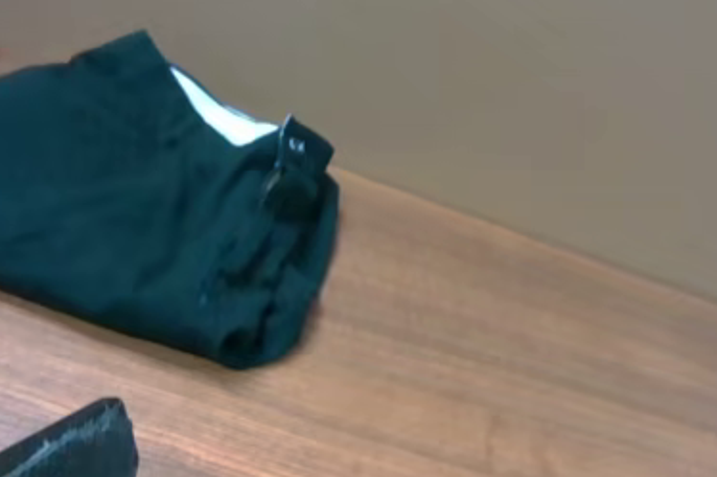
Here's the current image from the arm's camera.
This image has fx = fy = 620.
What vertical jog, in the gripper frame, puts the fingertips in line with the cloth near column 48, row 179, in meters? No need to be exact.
down by 0.07
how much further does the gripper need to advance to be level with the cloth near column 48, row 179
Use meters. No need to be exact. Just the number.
0.27
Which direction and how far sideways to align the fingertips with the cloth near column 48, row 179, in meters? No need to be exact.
left by 0.24
